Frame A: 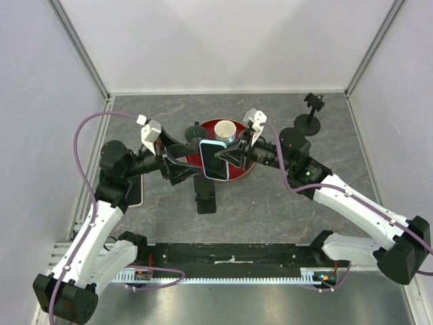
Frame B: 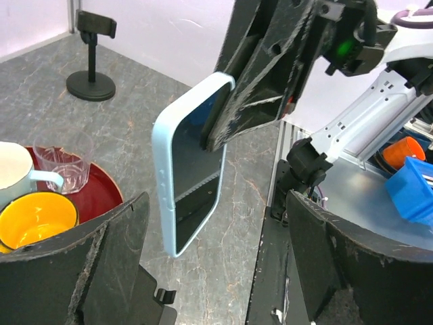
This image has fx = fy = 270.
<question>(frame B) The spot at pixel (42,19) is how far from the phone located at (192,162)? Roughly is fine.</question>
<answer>82 centimeters.</answer>
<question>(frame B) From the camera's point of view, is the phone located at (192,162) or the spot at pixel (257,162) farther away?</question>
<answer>The spot at pixel (257,162).</answer>
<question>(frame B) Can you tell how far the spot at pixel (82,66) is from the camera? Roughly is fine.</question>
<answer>71 centimeters.</answer>
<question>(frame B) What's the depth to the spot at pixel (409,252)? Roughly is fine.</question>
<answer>7 centimeters.</answer>
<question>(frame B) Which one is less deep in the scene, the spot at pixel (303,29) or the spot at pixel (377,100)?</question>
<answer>The spot at pixel (303,29).</answer>
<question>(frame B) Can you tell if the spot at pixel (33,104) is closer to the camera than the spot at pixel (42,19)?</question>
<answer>Yep.</answer>
